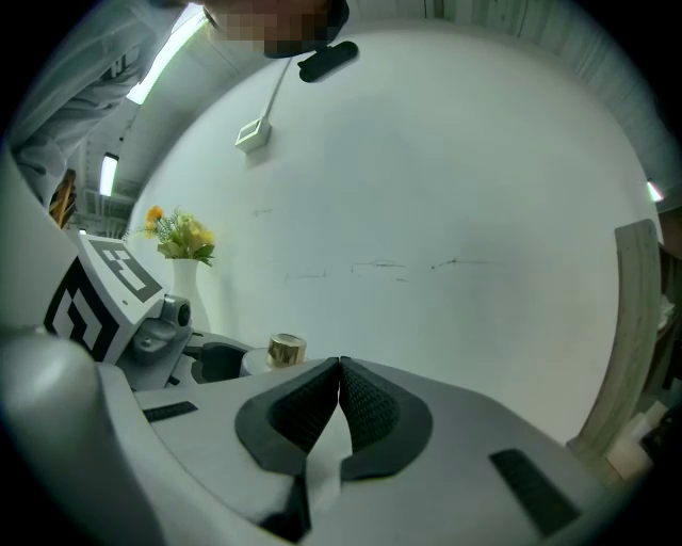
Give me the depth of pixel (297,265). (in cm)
29.1 centimeters
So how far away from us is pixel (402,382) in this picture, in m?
0.073 meters
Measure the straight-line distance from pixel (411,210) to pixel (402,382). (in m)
0.242 meters
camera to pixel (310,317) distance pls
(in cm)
27.5 centimeters
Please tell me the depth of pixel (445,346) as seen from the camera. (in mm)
206 millimeters
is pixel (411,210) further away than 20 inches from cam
no
